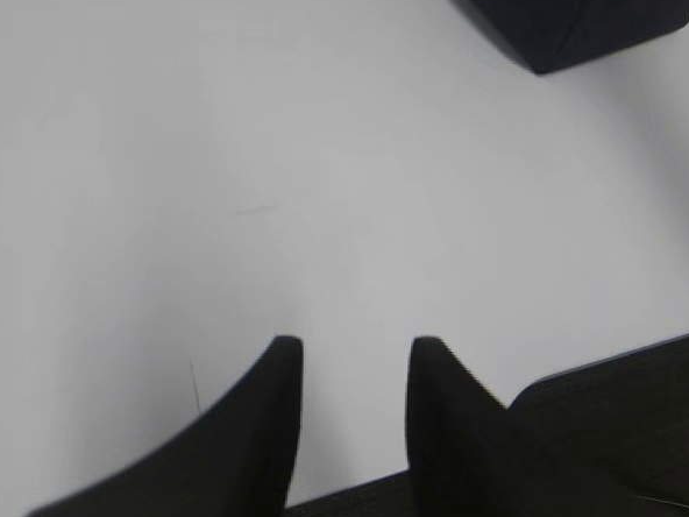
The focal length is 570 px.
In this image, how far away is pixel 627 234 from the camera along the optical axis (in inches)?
14.80

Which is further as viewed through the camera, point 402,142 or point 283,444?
point 402,142

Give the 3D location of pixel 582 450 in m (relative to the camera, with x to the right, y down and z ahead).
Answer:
(0.450, 0.361, 1.099)

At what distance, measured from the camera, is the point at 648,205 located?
38.5 centimetres

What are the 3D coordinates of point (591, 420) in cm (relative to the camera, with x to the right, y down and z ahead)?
(47.8, 31.3, 112.1)

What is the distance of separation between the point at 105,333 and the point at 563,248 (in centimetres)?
29.3

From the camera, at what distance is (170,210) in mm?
388

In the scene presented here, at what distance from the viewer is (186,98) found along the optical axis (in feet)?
1.409

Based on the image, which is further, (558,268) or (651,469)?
(651,469)

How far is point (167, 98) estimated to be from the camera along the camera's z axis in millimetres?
430

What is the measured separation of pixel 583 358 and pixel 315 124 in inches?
9.41

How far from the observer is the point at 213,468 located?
2.72 inches

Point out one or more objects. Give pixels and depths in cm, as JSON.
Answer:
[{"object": "bag", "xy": [581, 18], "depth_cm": 39.4}]

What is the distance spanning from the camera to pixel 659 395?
1143 millimetres

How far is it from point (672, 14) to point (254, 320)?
38.2 centimetres

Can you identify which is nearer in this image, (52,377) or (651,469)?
(52,377)

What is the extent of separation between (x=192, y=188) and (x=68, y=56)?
0.538 feet

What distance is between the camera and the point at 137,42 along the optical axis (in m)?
0.454
